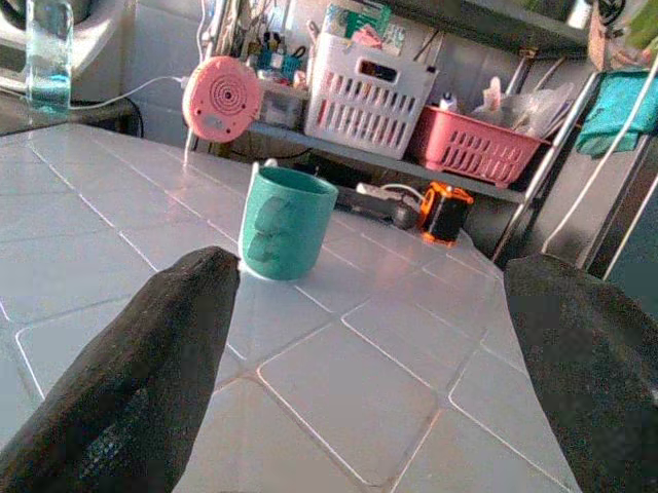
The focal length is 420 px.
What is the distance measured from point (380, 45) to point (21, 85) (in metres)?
0.71

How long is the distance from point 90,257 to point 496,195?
2.687ft

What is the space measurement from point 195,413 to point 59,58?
0.90 metres

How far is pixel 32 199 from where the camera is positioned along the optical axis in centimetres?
41.7

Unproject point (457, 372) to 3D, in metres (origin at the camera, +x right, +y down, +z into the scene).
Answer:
(0.105, 0.110, 0.339)

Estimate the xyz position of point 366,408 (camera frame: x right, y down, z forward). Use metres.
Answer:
(0.024, 0.110, 0.268)

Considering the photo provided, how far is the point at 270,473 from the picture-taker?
0.668ft

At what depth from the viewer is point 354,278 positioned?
1.494 feet

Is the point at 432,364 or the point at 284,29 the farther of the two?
the point at 284,29

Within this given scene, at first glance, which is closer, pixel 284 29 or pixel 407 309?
pixel 407 309

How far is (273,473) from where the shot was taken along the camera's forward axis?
204 millimetres

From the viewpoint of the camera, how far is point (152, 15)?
107.3 centimetres

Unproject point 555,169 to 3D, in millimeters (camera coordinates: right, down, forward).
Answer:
(506, -153, 921)

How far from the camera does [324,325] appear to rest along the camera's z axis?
13.77 inches

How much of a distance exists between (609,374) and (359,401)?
8.82 inches

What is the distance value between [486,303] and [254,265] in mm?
292

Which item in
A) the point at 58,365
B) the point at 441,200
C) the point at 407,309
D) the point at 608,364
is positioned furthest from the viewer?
the point at 441,200

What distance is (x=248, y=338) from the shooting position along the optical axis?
30.1 cm

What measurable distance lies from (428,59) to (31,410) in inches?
46.84

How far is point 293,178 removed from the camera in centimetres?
41.8

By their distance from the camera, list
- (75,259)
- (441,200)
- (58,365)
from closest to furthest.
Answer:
(58,365), (75,259), (441,200)

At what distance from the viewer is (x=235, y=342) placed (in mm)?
294
